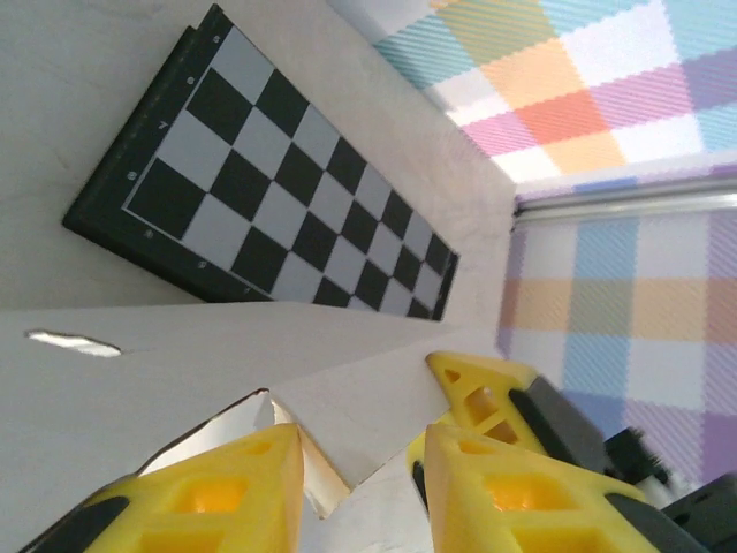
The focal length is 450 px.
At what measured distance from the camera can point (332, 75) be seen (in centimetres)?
44.8

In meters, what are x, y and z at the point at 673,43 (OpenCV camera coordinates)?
(0.294, -0.222, 0.423)

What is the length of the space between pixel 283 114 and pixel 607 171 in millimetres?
512

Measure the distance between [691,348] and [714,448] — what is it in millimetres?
124

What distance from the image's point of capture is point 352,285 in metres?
0.412

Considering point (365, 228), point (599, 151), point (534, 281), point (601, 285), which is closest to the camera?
point (365, 228)

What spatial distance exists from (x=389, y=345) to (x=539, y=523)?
4.49 inches

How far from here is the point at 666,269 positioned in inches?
25.22

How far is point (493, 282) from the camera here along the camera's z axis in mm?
684

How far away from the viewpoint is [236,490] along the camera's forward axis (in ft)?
0.232

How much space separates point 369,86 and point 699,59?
0.324 m

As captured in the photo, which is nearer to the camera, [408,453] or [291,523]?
[291,523]

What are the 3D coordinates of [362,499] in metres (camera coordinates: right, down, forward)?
(0.000, 0.235, 0.477)

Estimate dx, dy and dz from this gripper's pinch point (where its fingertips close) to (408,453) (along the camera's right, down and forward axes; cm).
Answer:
(1.5, 2.5, 6.3)

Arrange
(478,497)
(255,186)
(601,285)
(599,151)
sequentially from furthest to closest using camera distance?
1. (601,285)
2. (599,151)
3. (255,186)
4. (478,497)

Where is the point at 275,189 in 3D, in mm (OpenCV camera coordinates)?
(-67, -69, 351)

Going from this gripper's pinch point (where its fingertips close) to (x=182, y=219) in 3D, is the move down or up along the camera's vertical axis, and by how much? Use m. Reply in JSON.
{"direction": "up", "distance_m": 0.074}

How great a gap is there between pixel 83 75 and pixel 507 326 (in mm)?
679

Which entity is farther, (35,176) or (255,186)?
(255,186)

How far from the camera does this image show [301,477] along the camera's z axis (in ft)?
0.284

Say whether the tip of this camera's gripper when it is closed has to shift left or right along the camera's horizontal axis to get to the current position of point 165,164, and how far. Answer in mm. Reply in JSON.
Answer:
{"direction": "left", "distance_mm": 127}

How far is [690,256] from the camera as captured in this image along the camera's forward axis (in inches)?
24.66

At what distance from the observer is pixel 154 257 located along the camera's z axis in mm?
286

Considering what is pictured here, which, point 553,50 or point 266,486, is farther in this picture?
point 553,50

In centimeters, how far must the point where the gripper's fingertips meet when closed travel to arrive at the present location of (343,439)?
1.8

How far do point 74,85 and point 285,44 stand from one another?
0.188 meters

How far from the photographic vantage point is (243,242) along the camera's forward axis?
0.331m
